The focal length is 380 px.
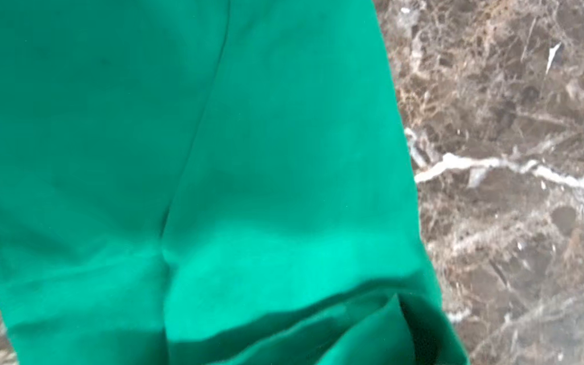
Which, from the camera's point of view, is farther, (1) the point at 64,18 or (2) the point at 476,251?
(2) the point at 476,251

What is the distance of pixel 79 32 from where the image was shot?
16.4 cm

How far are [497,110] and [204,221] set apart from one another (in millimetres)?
157

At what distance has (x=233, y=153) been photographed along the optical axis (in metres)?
0.174

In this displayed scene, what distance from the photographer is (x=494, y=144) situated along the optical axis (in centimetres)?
19.4

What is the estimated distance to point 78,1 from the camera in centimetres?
16.4

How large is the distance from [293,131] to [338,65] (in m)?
0.037

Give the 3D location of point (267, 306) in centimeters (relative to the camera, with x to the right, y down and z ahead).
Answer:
(-1.0, 5.1, 17.1)

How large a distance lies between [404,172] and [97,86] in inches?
5.55

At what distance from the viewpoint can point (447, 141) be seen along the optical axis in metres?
0.190

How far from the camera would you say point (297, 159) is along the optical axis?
0.581 ft

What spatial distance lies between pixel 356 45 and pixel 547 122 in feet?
0.375

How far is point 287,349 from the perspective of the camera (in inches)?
6.70

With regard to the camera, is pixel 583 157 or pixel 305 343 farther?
pixel 583 157

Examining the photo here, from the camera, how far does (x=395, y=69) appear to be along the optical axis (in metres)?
0.185

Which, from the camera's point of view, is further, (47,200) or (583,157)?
(583,157)

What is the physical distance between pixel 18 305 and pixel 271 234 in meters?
0.104

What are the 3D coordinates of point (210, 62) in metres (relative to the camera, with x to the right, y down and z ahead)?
(-0.035, -0.050, 0.172)

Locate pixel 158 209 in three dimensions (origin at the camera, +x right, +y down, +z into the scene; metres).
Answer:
(-0.057, 0.011, 0.171)

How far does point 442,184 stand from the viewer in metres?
0.190

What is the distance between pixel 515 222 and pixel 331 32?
0.134 meters
